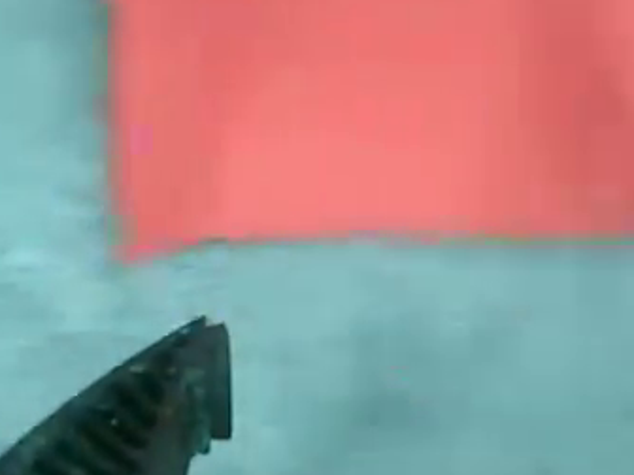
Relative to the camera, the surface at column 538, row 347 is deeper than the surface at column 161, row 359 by 7.2 cm.
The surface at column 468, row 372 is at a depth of 19.1 cm.
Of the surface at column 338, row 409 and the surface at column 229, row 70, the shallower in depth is the surface at column 229, row 70.
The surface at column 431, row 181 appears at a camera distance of 17.0 cm.
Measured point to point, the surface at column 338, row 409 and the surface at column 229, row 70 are 8.1 cm apart.
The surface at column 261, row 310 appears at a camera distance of 17.9 cm.
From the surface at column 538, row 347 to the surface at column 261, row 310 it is 6.1 cm.
